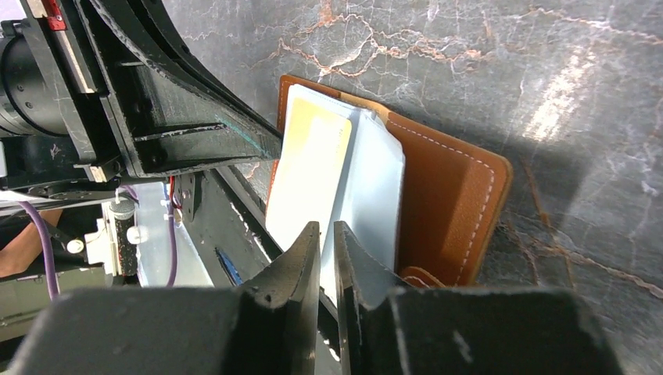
Tell me the distance from the camera to pixel [442, 43]. Measure in m.
It's about 0.12 m away.
Tell me the distance from the camera to pixel [554, 54]. Measure in m.
It's about 0.10 m away.
Tell me the distance from the camera to pixel [228, 72]. Measure in m.
It's about 0.27 m away.
